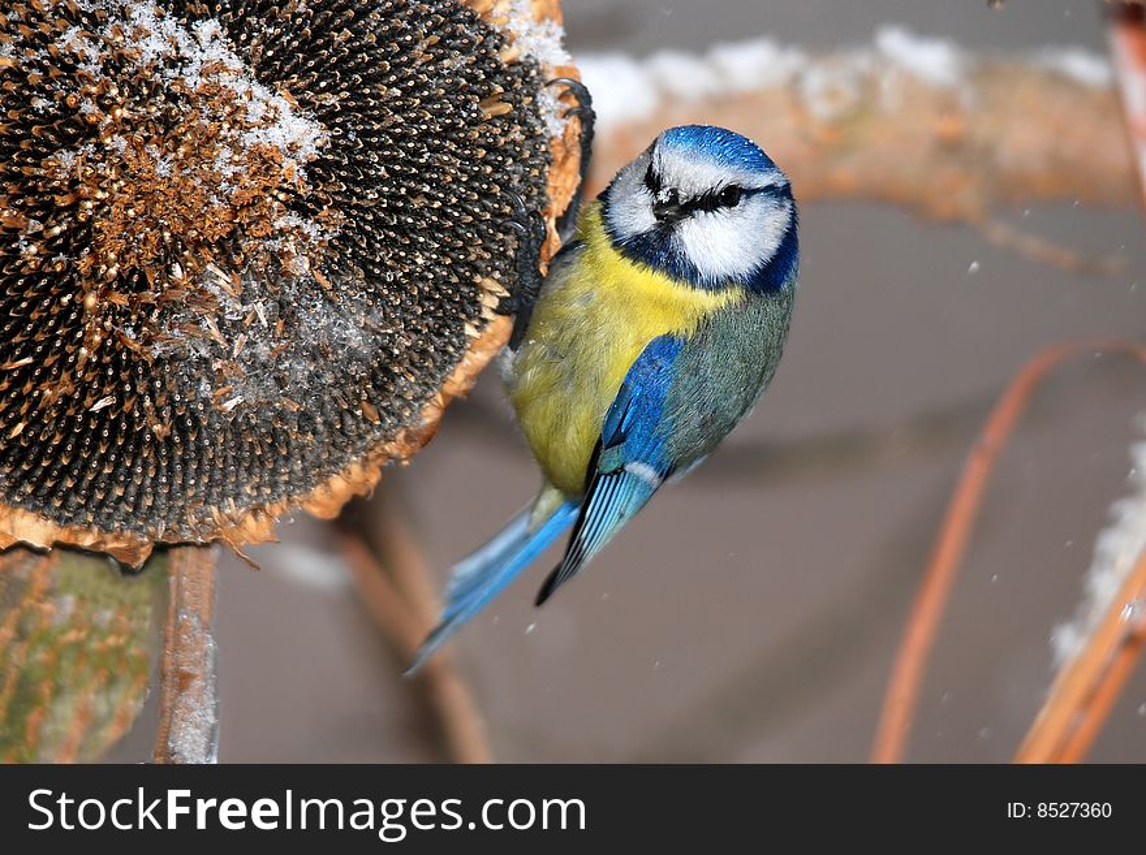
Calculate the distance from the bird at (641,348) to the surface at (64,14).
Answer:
10.7 cm
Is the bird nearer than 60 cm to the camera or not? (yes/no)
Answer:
yes
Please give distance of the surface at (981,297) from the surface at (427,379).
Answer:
20.9 cm
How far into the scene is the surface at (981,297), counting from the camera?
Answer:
41.9 cm
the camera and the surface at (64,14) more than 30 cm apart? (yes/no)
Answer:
no
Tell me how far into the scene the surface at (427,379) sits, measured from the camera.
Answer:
25.4 cm
